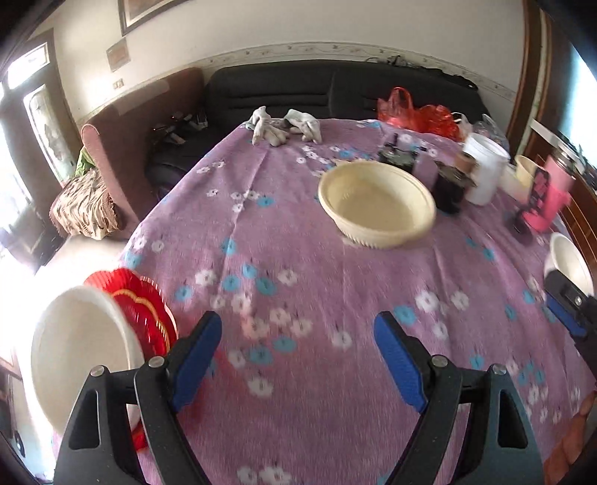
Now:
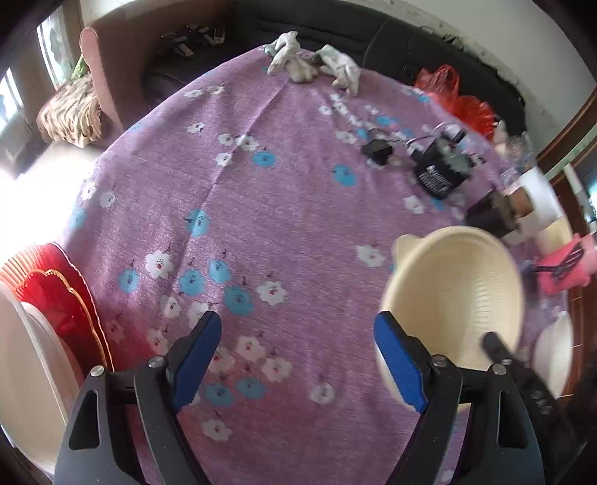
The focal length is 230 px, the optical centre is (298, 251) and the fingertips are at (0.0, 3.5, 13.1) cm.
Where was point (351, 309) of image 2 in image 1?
[348, 275]
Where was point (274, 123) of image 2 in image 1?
[266, 178]
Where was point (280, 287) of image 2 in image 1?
[292, 272]
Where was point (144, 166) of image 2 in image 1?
[182, 221]
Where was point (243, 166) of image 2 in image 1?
[252, 209]
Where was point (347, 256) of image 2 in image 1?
[336, 244]
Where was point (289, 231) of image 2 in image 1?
[291, 238]
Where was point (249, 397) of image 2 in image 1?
[284, 352]
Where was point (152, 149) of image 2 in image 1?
[184, 210]
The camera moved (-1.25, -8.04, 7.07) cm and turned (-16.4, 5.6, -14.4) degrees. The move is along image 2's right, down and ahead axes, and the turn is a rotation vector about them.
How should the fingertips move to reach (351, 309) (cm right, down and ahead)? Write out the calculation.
In image 1: (348, 275)
Lens distortion: small
With the camera's turn undone = (348, 275) rotated by (16.4, -5.6, 14.4) degrees = (326, 218)
Parallax in y = 218 - 309 = -91 px
Pixels from centre = 218 - 251 = -33 px
Depth = (focal length * move down - pixels from centre * move ahead) / parallax = (230 * (-8.04) - (-33) * 7.07) / (-91) = (-1849.2 - (-233.31)) / (-91) = -1615.89 / (-91) = 17.8 cm
Right of the camera: about 4.3 cm
Down from the camera: about 4.7 cm
From the fingertips = (right, down, depth) - fingertips = (4.3, 4.7, 17.8) - (0.0, 3.5, 13.1) = (4.3, 1.2, 4.7) cm
Would closing now pinch that exact spot? no
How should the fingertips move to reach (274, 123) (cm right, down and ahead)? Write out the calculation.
In image 1: (266, 178)
Lens distortion: too large to triangulate
Depth by eye: about 24.0 cm
Right of the camera: about -2.8 cm
Down from the camera: about -15.1 cm
From the fingertips = (right, down, depth) - fingertips = (-2.8, -15.1, 24.0) - (0.0, 3.5, 13.1) = (-2.8, -18.6, 10.9) cm
Would closing now pinch that exact spot? no
